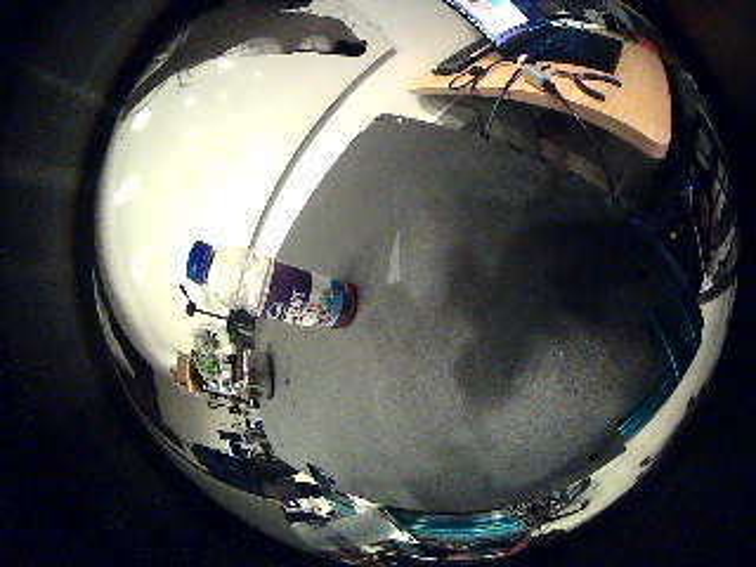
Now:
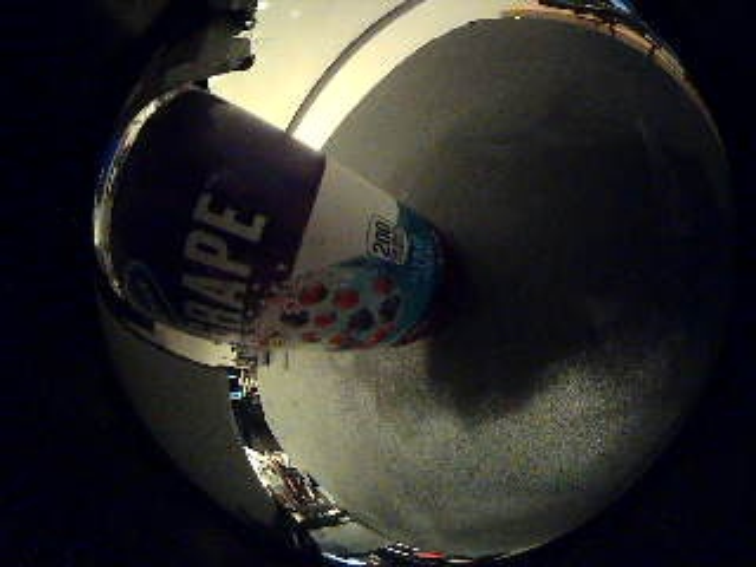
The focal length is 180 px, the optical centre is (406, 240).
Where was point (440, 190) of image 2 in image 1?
[343, 273]
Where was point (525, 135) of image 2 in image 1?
[367, 246]
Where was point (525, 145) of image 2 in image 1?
[366, 252]
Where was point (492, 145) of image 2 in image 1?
[358, 252]
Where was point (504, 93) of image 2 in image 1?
[367, 217]
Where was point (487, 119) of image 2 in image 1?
[359, 236]
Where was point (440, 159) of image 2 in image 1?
[344, 257]
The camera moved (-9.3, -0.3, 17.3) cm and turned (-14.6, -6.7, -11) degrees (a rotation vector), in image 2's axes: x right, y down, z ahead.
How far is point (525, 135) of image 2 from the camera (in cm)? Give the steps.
Match in image 1: (367, 246)
Lens distortion: too large to triangulate
Depth by eye ≈ 8.5 cm
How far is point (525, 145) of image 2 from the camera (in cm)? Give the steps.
Match in image 1: (366, 252)
Lens distortion: too large to triangulate
Depth by eye ≈ 8.4 cm
